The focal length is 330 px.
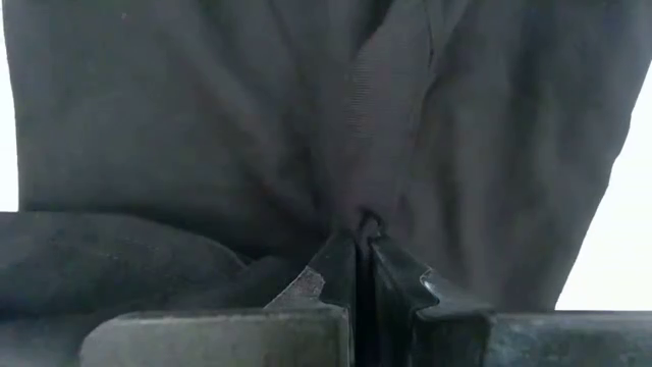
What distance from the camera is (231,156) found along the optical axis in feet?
0.44

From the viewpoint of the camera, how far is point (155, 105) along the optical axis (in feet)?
0.43

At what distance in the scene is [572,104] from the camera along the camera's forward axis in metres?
0.14

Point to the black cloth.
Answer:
(362,217)

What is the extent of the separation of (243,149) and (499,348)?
11.5 cm

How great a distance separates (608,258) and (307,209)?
0.501ft

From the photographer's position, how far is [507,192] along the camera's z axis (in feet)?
0.48

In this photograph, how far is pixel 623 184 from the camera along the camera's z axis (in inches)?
6.05

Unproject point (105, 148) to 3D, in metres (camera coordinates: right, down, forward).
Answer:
(-0.089, -0.016, 0.131)

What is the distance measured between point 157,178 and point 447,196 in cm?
12.1

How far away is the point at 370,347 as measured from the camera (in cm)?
9.2

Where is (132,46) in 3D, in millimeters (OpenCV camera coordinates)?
(-77, -55, 128)

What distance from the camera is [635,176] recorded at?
0.501 ft

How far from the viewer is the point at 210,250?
0.13 metres

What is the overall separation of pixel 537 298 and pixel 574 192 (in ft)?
0.17
